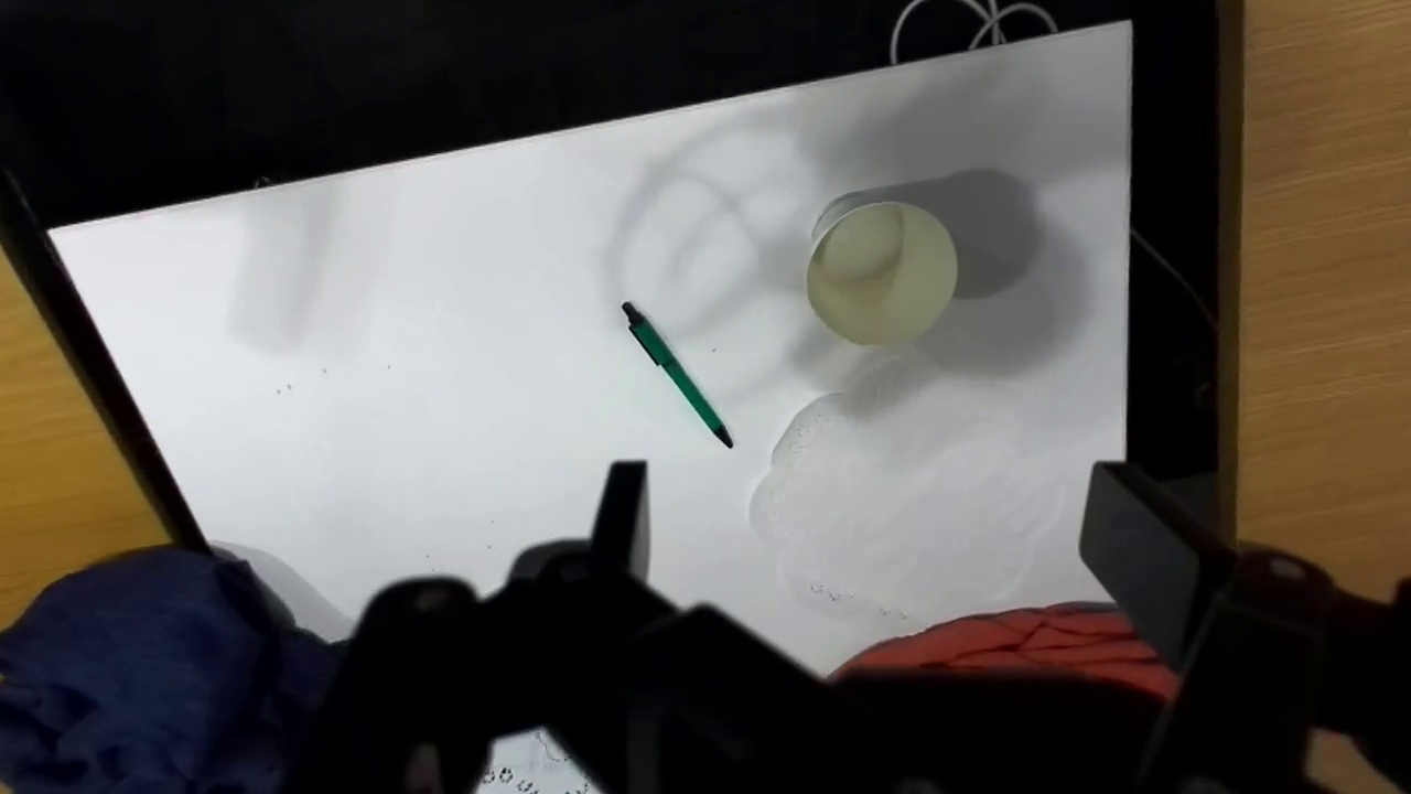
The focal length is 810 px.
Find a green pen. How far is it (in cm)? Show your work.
Position in the image: (639, 326)
Edge pixels: (622, 304), (732, 445)
Size in the image = √((732 - 622)² + (445 - 304)²) = 179 px
Real size ≈ 14.1 cm
Depth = focal length · real size / size in the image = 810 · 14.1 / 179 = 63.8 cm
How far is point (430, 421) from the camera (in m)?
0.63
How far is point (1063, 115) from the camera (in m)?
0.54
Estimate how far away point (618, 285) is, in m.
0.58
